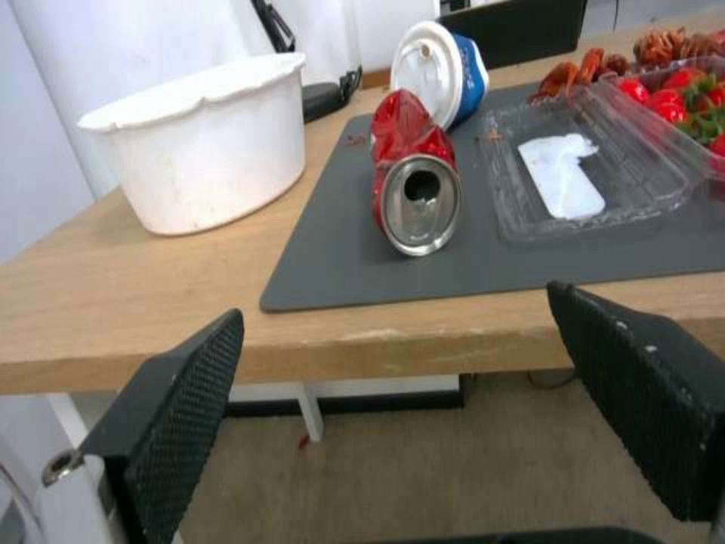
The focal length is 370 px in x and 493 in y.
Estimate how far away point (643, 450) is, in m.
0.079
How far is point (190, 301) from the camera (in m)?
0.285
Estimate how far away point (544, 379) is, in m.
1.128
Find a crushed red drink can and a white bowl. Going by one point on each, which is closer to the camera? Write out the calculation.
Crushed red drink can: pixel (416, 186), depth: about 24.3 cm
White bowl: pixel (205, 146), depth: about 32.5 cm
Compare the depths: 24.3 < 32.5
Answer: crushed red drink can
